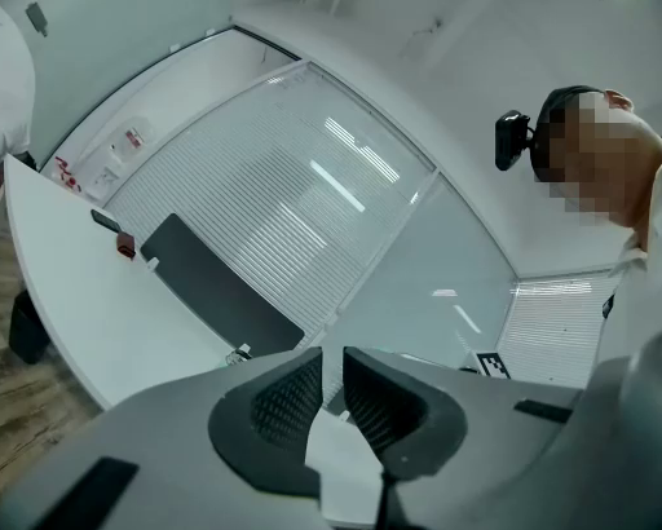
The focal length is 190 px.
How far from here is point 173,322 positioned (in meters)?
0.56

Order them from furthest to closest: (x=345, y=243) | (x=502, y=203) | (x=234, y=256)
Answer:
(x=502, y=203)
(x=345, y=243)
(x=234, y=256)

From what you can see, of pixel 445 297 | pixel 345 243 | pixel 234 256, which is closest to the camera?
pixel 234 256

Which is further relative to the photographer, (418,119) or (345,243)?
(418,119)

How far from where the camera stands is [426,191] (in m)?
1.17

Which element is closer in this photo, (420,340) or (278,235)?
(278,235)

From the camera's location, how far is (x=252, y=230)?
2.822ft

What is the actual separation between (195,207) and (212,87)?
1.01m

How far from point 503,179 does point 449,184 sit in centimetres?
66.0

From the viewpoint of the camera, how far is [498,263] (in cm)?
134.5

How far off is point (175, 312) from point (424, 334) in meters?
1.24

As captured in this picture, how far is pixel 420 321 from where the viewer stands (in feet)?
3.49

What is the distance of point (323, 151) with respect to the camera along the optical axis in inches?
39.44

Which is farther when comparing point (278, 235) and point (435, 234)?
point (435, 234)

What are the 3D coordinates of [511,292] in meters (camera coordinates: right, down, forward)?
(1.605, 0.270, 1.376)

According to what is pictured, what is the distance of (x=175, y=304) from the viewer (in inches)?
26.01

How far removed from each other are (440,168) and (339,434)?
1746 mm

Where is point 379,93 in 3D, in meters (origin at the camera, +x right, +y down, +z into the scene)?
(0.367, -1.293, 1.153)

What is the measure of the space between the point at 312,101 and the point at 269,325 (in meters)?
1.33

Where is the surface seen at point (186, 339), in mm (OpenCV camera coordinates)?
(-474, 251, 545)

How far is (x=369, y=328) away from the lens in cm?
97.1

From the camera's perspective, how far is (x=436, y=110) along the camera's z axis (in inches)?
48.57

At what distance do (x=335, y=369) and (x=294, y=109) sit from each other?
1.48 meters
